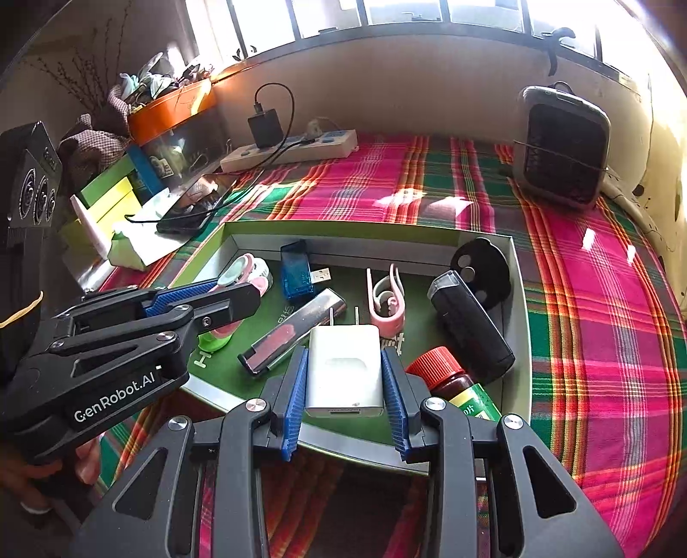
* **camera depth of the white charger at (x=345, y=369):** 11 cm
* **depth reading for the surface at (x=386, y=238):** 19 cm
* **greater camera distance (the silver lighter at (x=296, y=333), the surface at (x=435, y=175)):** the surface at (x=435, y=175)
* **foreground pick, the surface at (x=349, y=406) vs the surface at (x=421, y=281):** the surface at (x=349, y=406)
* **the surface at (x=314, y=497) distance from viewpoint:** 10 cm
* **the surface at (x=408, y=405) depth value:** 8 cm
